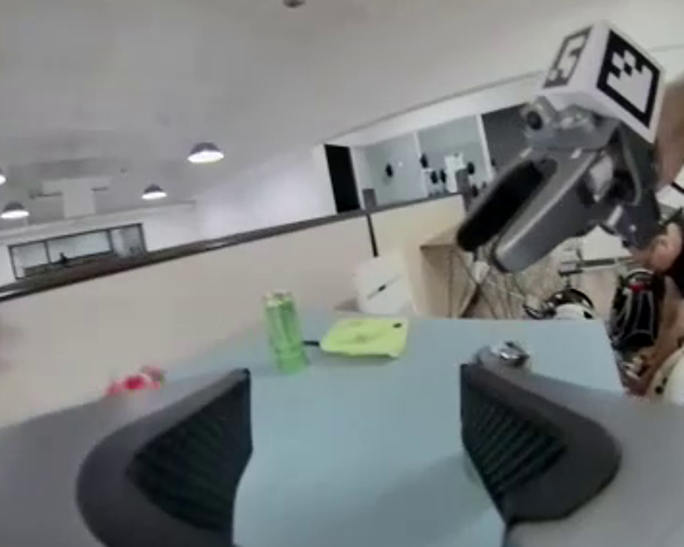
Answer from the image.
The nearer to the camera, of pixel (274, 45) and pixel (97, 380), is pixel (97, 380).
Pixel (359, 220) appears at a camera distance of 126 cm.
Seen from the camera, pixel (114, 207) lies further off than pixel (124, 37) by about 312 cm.
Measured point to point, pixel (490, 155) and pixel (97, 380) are 538 cm apart.
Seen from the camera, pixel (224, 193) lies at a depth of 593 cm.
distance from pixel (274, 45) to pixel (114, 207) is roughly 503 cm
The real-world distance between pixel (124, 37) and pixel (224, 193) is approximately 379 cm.
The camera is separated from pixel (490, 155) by 433 cm.
